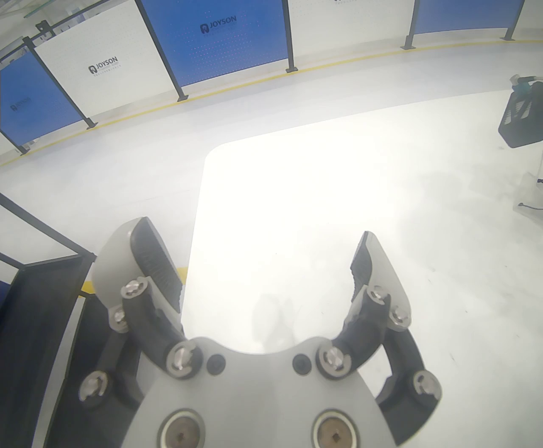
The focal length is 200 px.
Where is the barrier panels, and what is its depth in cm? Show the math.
Location: (220, 37)
Edge pixels: (158, 43), (286, 43)
Span in pixels = 286 - 158 = 128 px
Physical span ≈ 146.7 cm
Depth = focal length · physical span / span in pixels = 200 · 146.7 / 128 = 229.2 cm
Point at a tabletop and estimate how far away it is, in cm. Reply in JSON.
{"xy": [297, 190], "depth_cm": 33.9}
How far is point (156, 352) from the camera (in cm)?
6.5
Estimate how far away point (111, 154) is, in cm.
212.8
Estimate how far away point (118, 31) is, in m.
2.007
